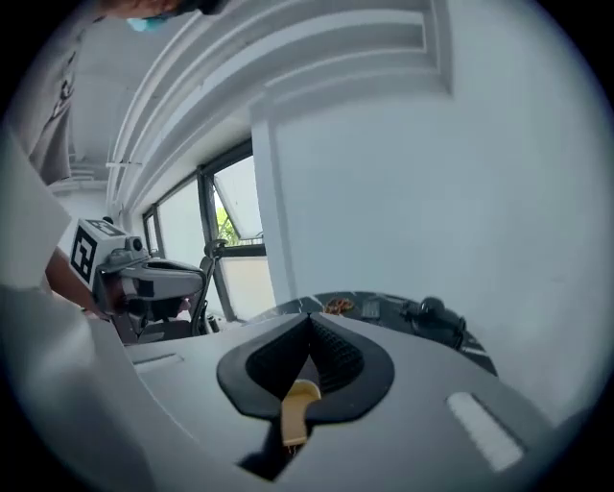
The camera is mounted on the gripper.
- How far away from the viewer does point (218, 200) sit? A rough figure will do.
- 139 centimetres
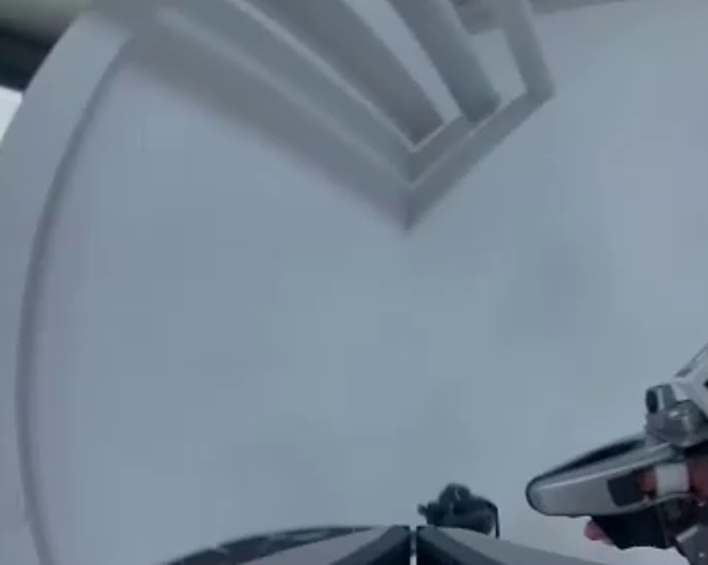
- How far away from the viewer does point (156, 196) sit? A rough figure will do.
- 55 centimetres
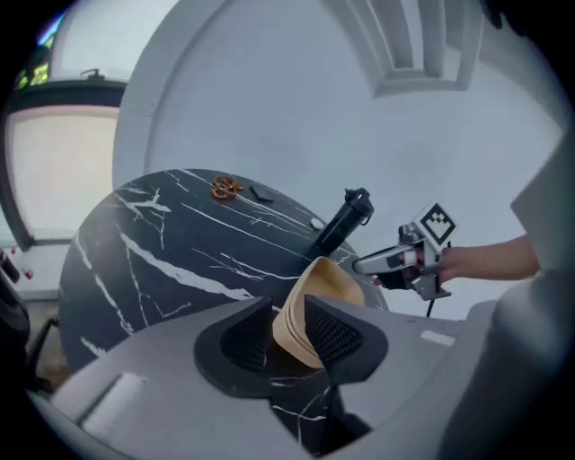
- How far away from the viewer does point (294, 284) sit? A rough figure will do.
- 25 centimetres
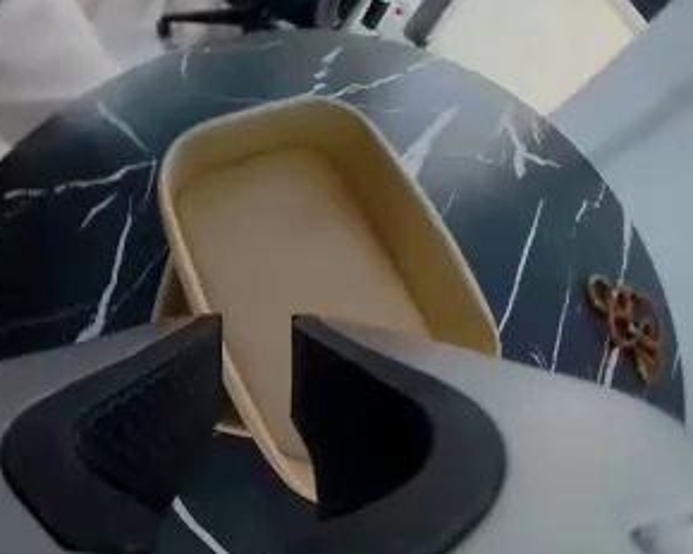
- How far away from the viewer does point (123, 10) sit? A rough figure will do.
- 93 centimetres
